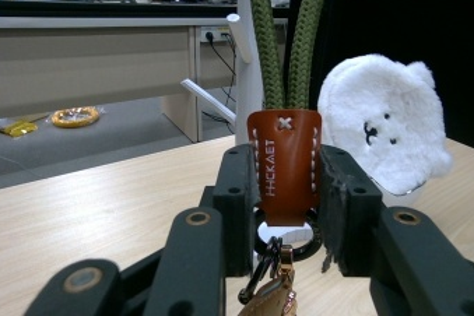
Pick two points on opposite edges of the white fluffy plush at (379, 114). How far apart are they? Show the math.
True size ≈ 13.8 cm
Edges: (368, 54), (395, 193)
Size in the image = √((395 - 368)² + (193 - 54)²) = 142 px
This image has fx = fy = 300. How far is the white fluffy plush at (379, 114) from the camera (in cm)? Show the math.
Depth = focal length × true size / size in the image = 300 × 13.8 / 142 = 29.2 cm
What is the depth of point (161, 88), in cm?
155.4
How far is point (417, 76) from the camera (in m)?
0.30
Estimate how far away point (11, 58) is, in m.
1.13
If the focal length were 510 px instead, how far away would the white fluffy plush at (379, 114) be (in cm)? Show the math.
Depth = focal length × true size / size in the image = 510 × 13.8 / 142 = 49.6 cm
